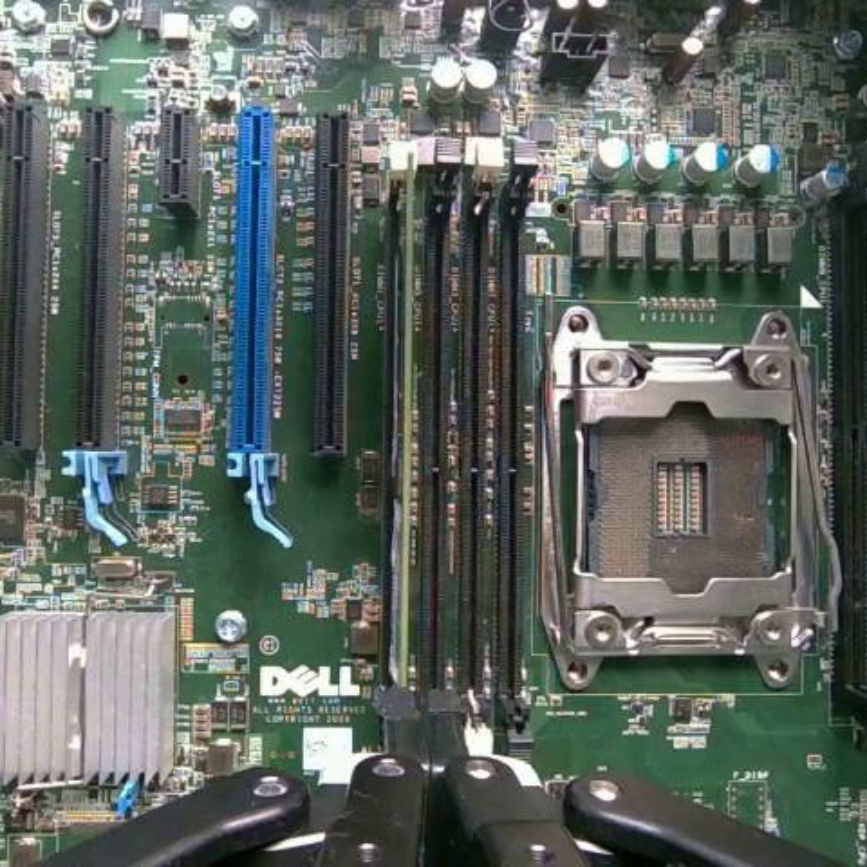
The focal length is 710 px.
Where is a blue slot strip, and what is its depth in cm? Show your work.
Location: (251, 459)
Opposite edges: (242, 111), (261, 528)
Size in pixels = sqrt((261 - 242)^2 + (528 - 111)^2) = 417 px
Actual size: about 10.9 cm
Distance = focal length * actual size / size in pixels = 710 * 10.9 / 417 = 18.6 cm
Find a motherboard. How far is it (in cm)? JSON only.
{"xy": [304, 371], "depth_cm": 19.4}
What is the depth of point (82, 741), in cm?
18.2
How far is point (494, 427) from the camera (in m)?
0.194
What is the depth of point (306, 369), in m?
0.194
